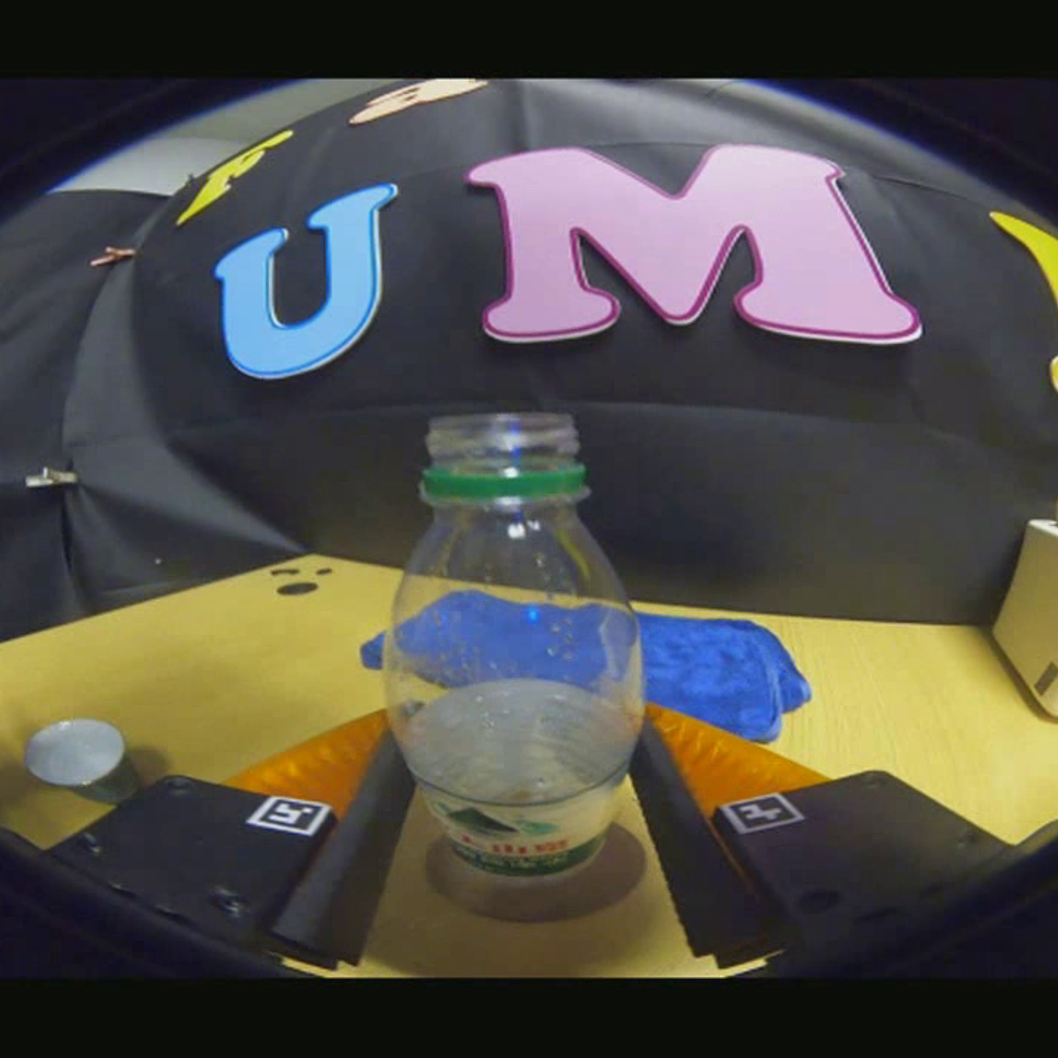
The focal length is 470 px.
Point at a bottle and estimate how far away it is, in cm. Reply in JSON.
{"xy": [510, 644], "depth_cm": 10.1}
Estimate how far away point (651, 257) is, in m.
0.29
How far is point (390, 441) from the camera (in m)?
0.47
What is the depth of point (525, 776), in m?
0.10
